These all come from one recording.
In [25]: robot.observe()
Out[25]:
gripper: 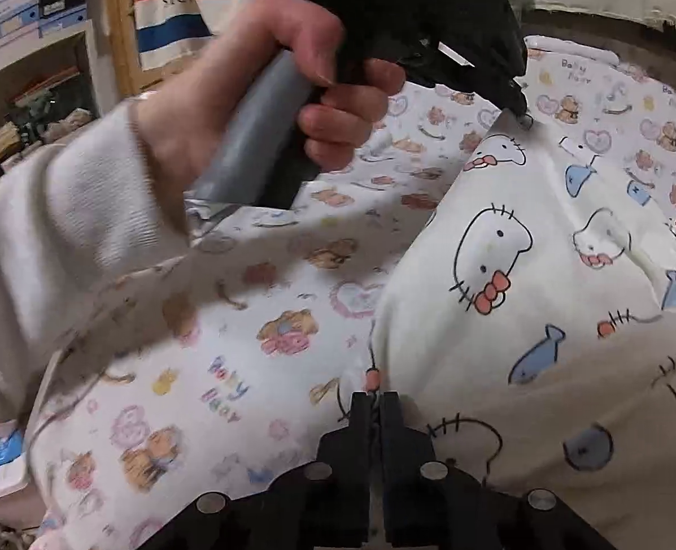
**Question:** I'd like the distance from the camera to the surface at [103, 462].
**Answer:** 13.2 centimetres

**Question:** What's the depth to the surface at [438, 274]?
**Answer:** 15.2 centimetres

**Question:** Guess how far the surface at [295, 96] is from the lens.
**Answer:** 12.2 centimetres

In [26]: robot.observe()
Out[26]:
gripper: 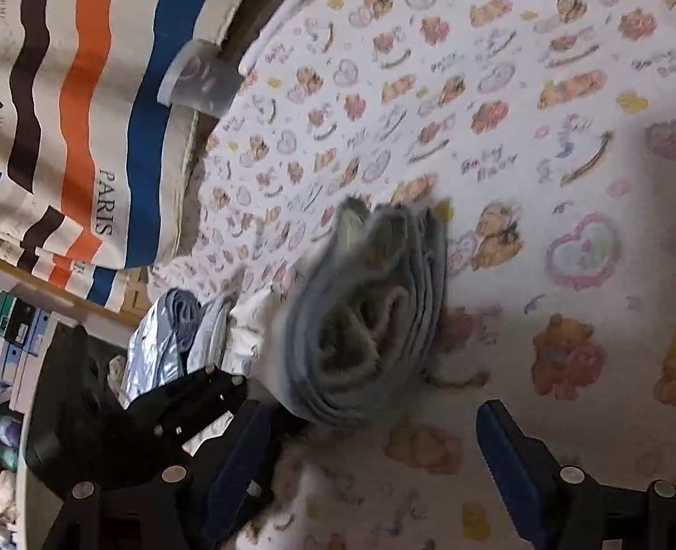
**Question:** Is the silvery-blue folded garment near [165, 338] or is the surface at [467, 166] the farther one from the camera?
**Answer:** the silvery-blue folded garment near [165, 338]

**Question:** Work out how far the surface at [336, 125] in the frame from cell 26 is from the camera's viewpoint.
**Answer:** 40.1 centimetres

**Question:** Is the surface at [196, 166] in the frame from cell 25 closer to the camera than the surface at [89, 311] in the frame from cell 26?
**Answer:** yes

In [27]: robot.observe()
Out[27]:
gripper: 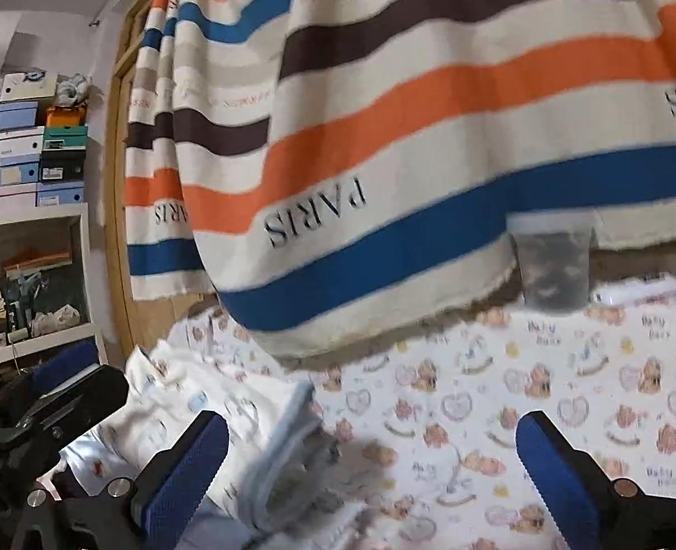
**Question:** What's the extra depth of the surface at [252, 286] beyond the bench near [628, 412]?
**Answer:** 15.8 centimetres

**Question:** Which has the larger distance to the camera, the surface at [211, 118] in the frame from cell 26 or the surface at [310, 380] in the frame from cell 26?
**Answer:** the surface at [211, 118] in the frame from cell 26

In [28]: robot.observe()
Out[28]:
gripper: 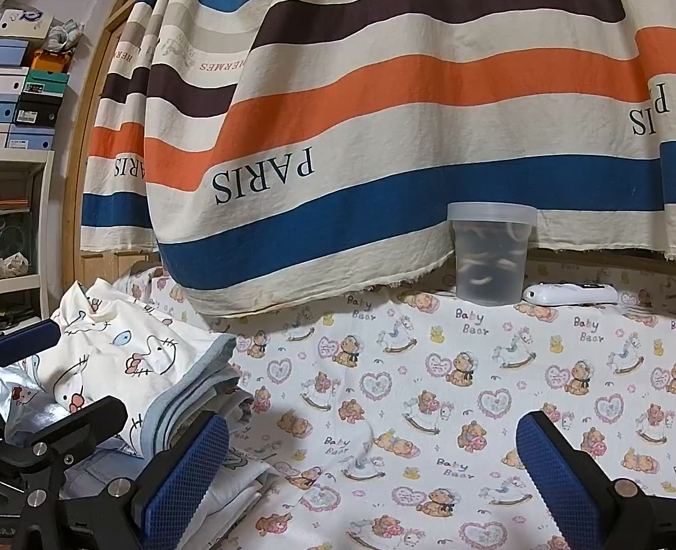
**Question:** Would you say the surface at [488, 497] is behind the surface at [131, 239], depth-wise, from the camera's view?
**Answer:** no

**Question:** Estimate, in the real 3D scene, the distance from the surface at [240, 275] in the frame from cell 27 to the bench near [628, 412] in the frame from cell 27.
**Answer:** 46.3 centimetres

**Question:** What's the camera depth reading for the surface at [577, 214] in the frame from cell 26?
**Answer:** 12.4 centimetres

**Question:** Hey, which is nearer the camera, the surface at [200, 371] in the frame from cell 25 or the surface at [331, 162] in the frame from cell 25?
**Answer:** the surface at [331, 162] in the frame from cell 25

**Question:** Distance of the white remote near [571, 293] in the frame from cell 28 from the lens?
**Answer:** 32.8 centimetres

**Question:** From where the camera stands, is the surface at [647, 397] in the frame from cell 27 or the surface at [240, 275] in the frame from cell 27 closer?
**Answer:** the surface at [647, 397] in the frame from cell 27

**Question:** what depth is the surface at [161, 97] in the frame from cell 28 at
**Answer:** 42.9 centimetres

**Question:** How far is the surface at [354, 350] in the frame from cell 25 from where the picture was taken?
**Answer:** 16.4 centimetres

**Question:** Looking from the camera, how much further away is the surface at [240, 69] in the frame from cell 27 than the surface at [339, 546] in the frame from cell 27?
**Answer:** 34.0 centimetres

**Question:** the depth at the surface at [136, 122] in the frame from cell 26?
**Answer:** 43.4 centimetres

